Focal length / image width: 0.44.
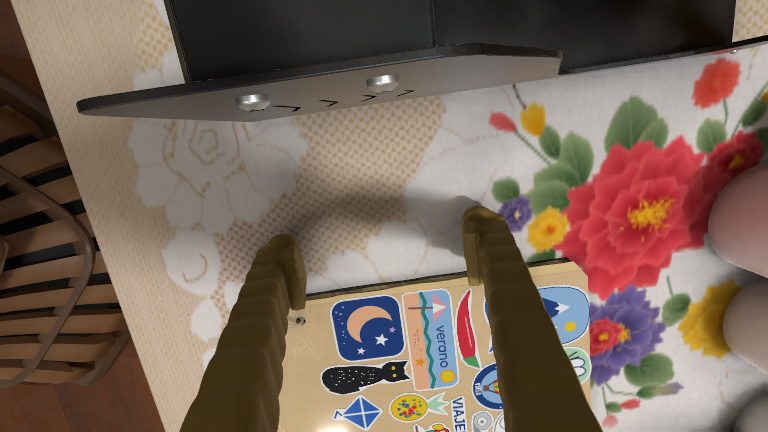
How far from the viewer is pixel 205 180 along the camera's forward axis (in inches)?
9.32

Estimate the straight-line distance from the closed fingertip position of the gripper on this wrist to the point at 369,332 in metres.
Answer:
0.068

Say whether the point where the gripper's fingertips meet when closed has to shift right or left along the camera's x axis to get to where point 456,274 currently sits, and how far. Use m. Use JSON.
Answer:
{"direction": "right", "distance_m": 0.053}

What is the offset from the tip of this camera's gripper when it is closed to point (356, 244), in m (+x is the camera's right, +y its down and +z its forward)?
(-0.019, -0.002, 0.016)

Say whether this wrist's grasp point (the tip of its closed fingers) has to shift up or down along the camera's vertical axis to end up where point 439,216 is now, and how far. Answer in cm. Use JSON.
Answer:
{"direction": "up", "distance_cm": 2.2}

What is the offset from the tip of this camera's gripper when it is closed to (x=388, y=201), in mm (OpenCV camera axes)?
(4, -33, 8)

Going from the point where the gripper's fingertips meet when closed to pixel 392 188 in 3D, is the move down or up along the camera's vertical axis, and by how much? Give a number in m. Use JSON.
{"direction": "up", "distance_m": 0.042}

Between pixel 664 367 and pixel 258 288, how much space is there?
31.4 centimetres

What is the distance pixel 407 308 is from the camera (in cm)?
25.3

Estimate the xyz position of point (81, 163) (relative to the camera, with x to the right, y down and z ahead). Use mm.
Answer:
(-202, -35, 233)

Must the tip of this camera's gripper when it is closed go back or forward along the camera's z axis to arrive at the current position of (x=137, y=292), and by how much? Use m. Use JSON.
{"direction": "forward", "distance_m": 0.024}

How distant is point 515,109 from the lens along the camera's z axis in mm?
227

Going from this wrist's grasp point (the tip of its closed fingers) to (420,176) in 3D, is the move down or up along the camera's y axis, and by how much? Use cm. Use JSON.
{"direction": "up", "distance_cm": 5.0}

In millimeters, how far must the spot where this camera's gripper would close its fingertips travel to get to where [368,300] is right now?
43

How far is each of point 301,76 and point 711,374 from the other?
0.375m

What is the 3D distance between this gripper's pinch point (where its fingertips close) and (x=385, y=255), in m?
0.019

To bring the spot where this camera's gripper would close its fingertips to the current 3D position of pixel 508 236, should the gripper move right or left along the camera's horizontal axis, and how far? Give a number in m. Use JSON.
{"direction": "right", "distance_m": 0.066}

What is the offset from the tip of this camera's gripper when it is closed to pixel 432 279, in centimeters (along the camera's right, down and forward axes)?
(3.6, 2.3, 1.9)

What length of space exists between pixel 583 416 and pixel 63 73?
12.32 inches

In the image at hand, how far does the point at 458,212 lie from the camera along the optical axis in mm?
243
